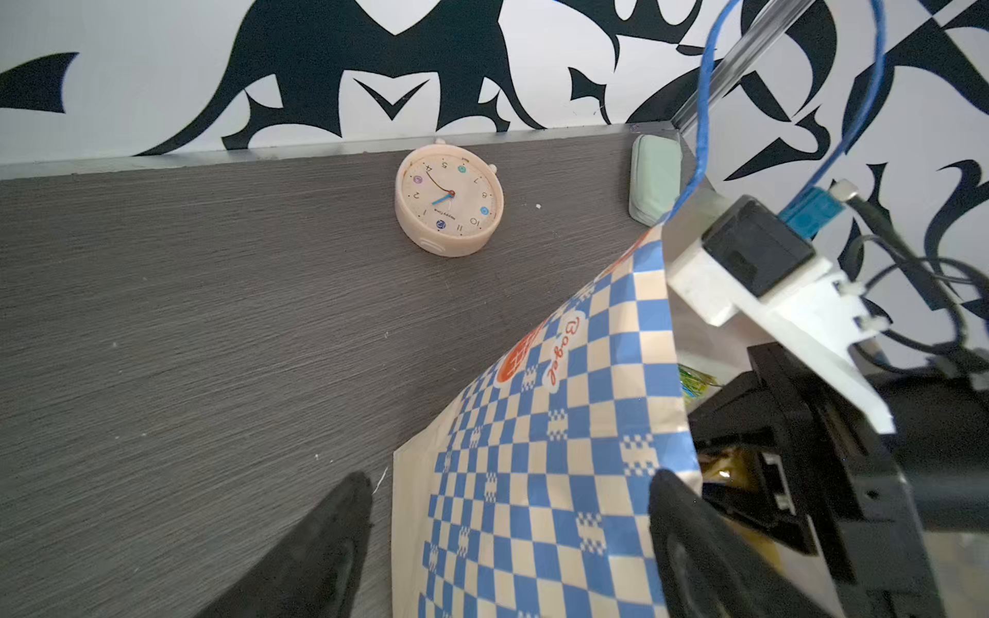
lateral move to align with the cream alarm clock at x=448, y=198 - left 0.062 meters
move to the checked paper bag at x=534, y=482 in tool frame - right 0.014 meters, then down 0.056 meters, then forward 0.045 meters
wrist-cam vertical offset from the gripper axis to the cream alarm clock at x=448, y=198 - up 0.004 meters
